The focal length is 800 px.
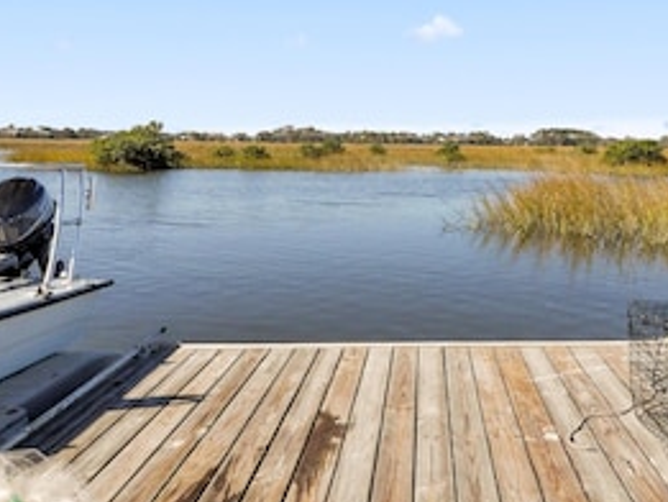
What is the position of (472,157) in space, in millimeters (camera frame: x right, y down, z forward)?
(8377, -5653, 47338)

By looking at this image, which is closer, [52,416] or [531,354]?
[52,416]

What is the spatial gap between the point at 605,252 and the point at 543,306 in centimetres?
534

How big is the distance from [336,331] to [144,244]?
841 centimetres

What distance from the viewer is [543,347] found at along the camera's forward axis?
23.5ft

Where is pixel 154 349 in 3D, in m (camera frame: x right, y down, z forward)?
(-1.52, 0.82, 7.30)

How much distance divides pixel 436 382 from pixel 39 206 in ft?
13.4

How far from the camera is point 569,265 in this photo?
48.3 feet

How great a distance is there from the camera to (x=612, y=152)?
1467 inches

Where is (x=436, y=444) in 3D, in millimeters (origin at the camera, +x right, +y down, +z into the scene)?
(627, 1128, 4922)

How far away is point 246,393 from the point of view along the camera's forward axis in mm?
6036

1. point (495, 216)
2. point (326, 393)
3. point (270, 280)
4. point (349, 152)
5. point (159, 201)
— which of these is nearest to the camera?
point (326, 393)

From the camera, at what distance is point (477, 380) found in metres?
6.22

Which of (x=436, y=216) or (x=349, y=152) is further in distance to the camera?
(x=349, y=152)

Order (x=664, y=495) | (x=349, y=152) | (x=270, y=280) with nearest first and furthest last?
(x=664, y=495), (x=270, y=280), (x=349, y=152)

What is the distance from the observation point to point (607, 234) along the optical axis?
1743 cm

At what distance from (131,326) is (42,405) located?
16.7 feet

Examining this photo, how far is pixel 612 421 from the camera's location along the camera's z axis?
5255 millimetres

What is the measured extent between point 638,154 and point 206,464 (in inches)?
1391

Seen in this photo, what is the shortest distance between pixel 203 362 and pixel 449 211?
54.3 feet

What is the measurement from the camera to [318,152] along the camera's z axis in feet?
149

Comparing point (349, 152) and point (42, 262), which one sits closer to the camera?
point (42, 262)

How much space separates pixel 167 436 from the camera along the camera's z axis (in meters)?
5.15
